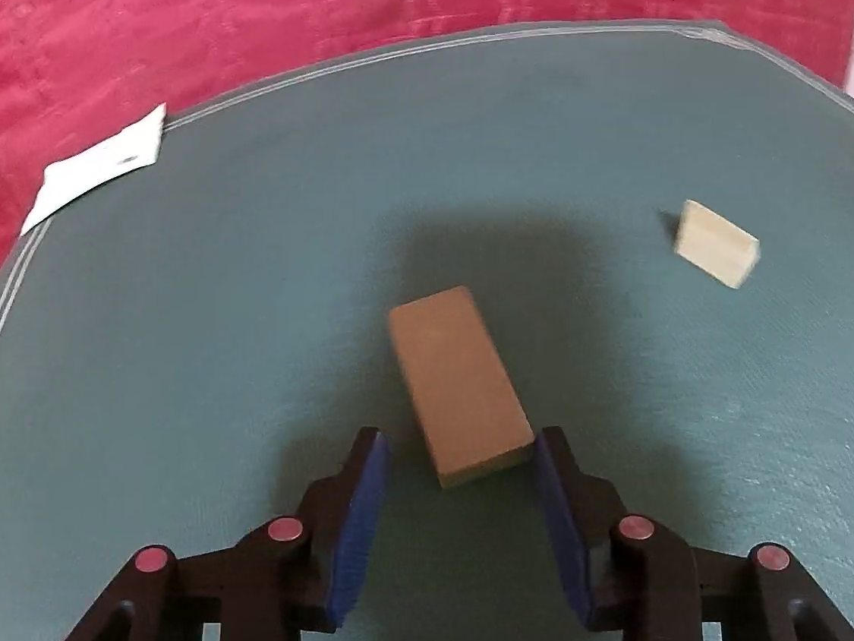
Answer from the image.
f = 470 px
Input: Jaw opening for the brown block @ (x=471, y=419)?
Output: 27 mm.
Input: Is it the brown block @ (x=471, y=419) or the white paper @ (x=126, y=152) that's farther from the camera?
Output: The white paper.
